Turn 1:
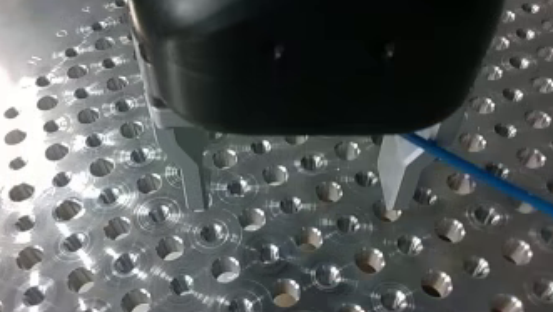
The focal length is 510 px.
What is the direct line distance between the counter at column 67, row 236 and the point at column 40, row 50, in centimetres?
10.2 cm
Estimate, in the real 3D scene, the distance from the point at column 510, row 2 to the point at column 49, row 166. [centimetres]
21.1 cm
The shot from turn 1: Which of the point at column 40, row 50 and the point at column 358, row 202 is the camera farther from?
the point at column 40, row 50
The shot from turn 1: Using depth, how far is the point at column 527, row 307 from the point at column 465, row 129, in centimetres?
6.9 cm
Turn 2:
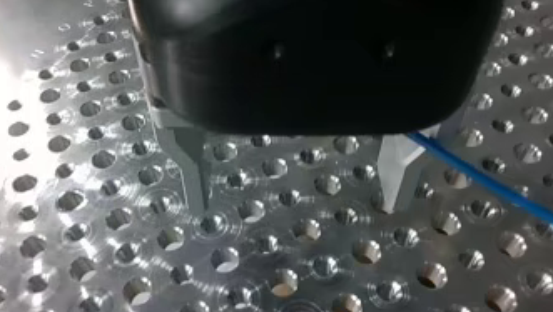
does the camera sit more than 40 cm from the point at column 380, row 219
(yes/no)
no
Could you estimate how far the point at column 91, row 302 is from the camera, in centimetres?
15.2 cm
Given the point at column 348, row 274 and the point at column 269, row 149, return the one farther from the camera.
the point at column 269, row 149
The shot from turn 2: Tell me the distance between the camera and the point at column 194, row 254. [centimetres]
16.2 cm
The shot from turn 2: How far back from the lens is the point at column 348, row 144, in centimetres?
18.8 cm
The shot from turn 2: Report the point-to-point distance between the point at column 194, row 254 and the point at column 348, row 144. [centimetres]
6.9 cm
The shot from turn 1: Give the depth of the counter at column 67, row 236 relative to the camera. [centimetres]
16.7 cm
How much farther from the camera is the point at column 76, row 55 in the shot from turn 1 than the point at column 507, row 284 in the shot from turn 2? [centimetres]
7.1 cm
